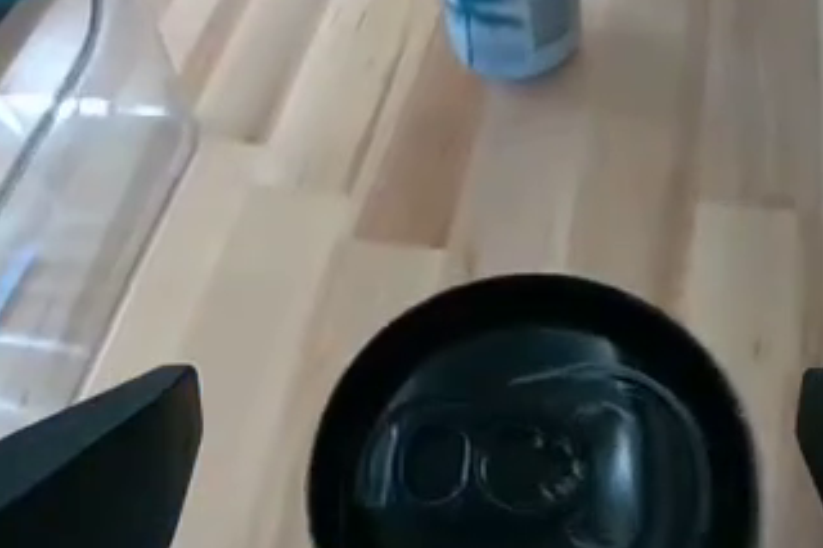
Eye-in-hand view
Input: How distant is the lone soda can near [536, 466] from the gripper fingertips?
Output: 1.1 centimetres
